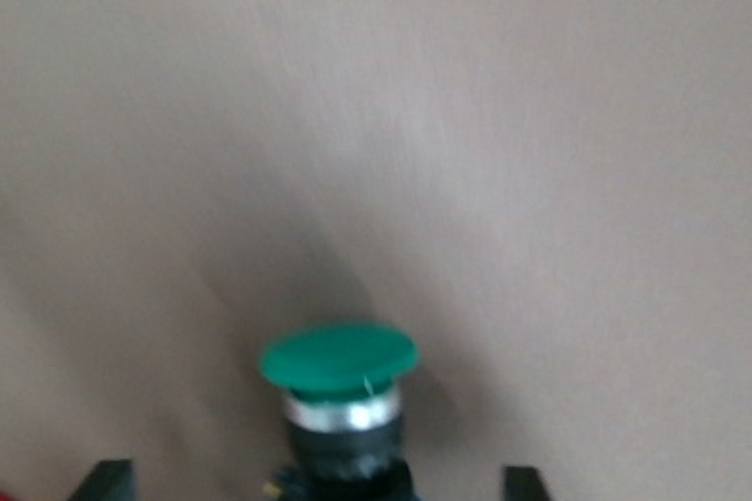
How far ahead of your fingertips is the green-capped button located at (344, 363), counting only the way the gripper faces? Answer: 2.4 centimetres
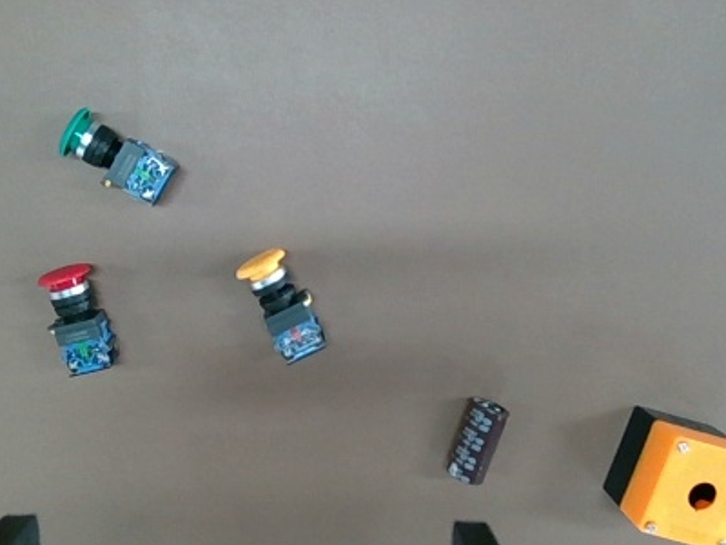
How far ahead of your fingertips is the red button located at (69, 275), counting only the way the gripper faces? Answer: 34.9 centimetres
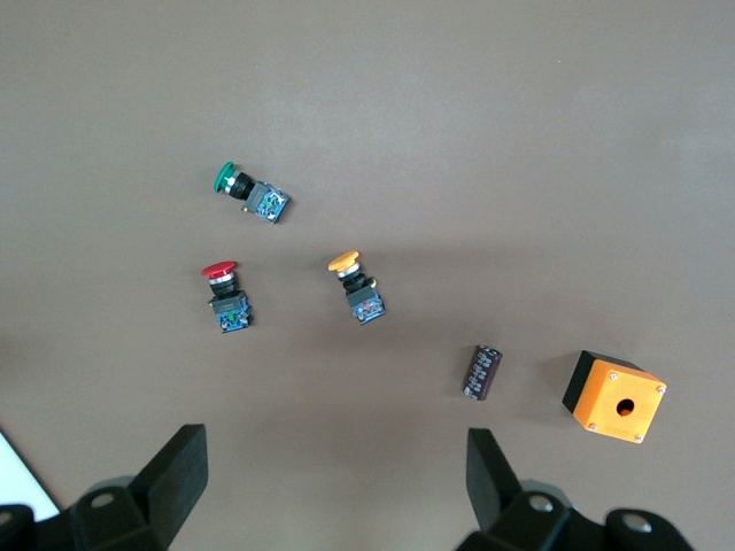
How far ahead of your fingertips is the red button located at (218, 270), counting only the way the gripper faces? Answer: 34.3 centimetres
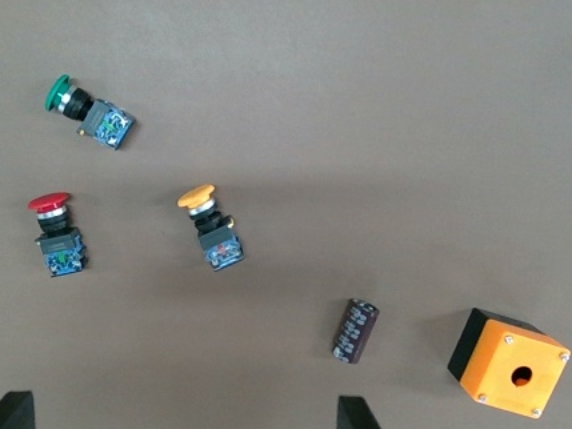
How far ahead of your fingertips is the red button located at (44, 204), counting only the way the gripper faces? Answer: 33.5 centimetres
